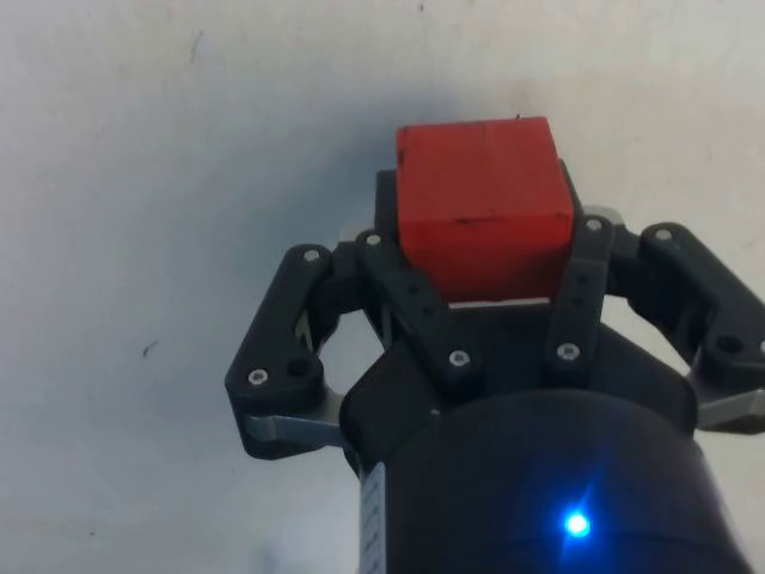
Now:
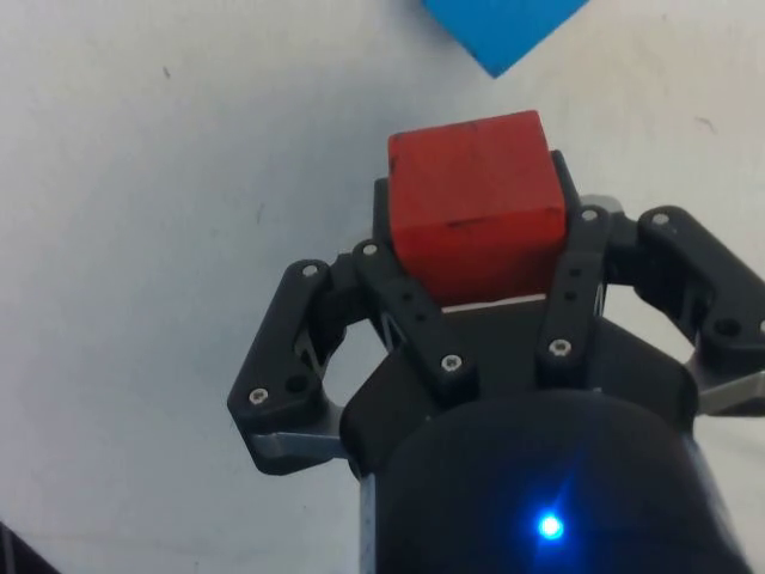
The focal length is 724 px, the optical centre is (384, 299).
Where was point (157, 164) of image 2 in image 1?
out of view
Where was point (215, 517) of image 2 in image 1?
[117, 481]
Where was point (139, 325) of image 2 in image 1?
[14, 214]
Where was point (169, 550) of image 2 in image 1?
[56, 519]
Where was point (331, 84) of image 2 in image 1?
out of view
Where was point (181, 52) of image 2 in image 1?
out of view
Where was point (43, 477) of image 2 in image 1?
out of view
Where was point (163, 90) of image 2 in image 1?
out of view
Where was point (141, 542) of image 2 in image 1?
[20, 508]
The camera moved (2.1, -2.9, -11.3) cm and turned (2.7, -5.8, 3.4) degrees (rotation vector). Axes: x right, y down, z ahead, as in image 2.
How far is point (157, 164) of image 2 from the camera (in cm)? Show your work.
In image 1: out of view, so can't triangulate
Depth ≈ 36.6 cm
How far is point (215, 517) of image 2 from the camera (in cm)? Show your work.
In image 1: (117, 481)
Lens distortion: small
With the camera's turn undone = (117, 481) rotated by (-2.7, 5.8, -3.4) degrees = (206, 525)
Shift in x = 206 − 215 = -9 px, too small to triangulate
Depth ≈ 58.9 cm
